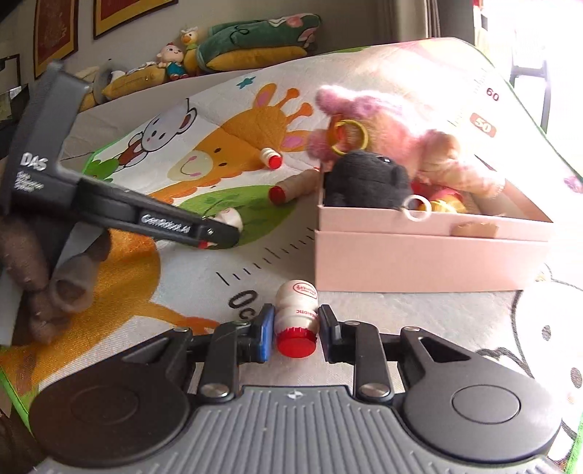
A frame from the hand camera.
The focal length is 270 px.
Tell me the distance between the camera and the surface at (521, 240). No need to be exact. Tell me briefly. I'd estimate 0.15 metres.
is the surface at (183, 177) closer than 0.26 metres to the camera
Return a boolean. false
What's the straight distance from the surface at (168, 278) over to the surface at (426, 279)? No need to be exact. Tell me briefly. Close to 0.21 metres.
